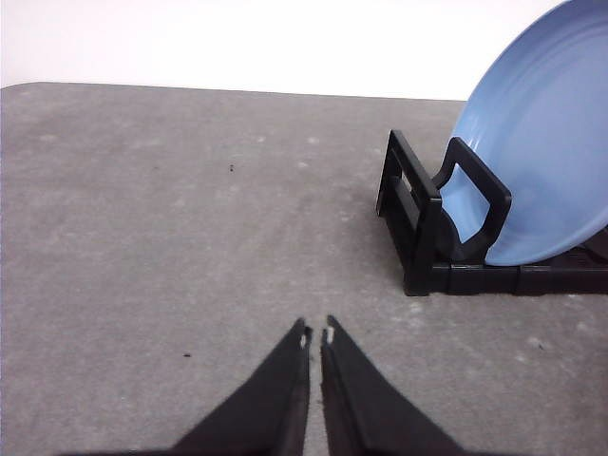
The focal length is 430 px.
Let me know the depth of pixel (x=444, y=297). (in meters)
Answer: Pixel (x=444, y=297) sits about 0.313m away.
Let me know the depth of pixel (x=369, y=225). (in meters)
Answer: Pixel (x=369, y=225) sits about 0.388m away.
Let me know the depth of pixel (x=412, y=47). (in meters)
Answer: Pixel (x=412, y=47) sits about 0.674m away.
Let me know the depth of pixel (x=115, y=408). (in meters)
Answer: Pixel (x=115, y=408) sits about 0.222m away.
